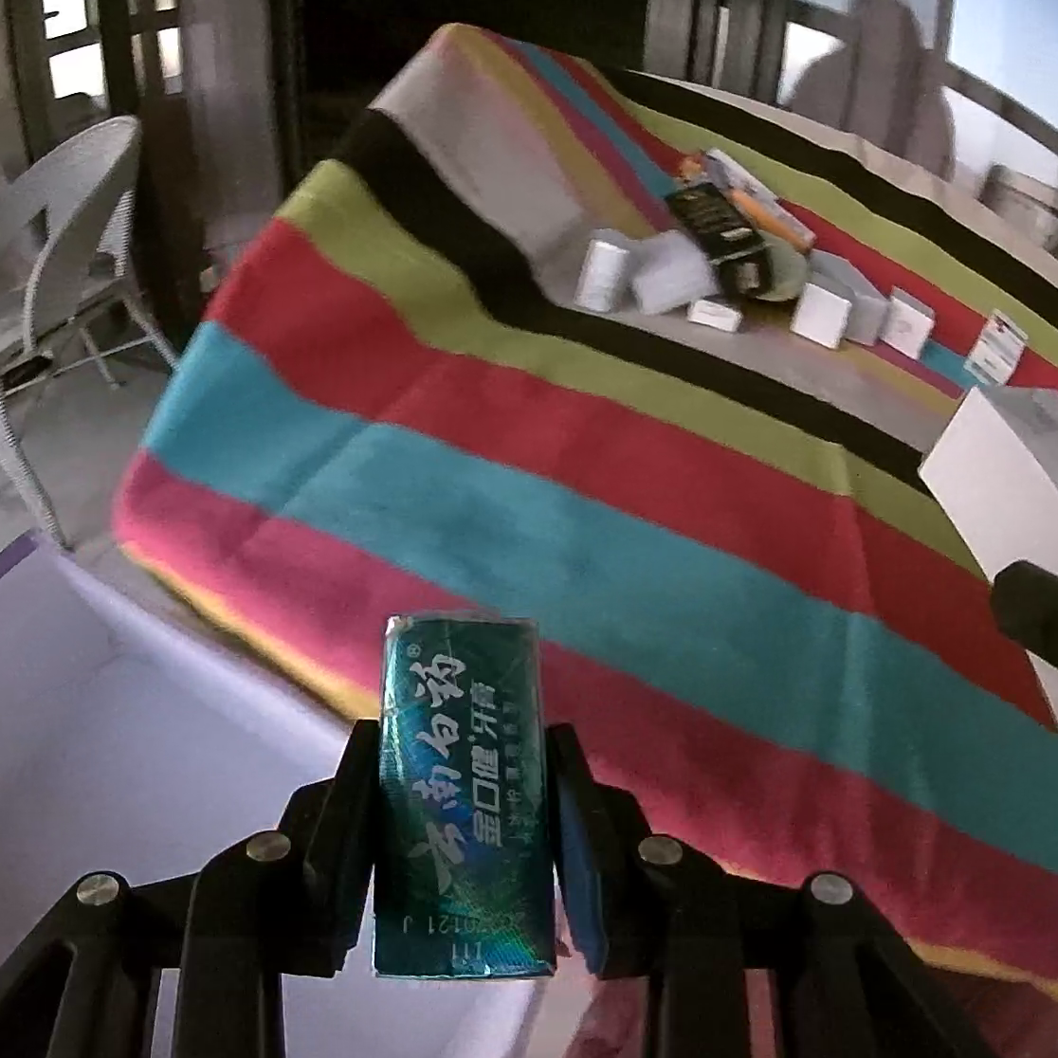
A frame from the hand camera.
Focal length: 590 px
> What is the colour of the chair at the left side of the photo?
White or light grey
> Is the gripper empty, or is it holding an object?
The gripper is holding an object between its jaws.
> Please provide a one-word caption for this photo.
Grasping
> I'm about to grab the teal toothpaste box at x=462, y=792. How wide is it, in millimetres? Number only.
27
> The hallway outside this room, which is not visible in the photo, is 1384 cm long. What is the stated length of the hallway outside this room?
1384 cm
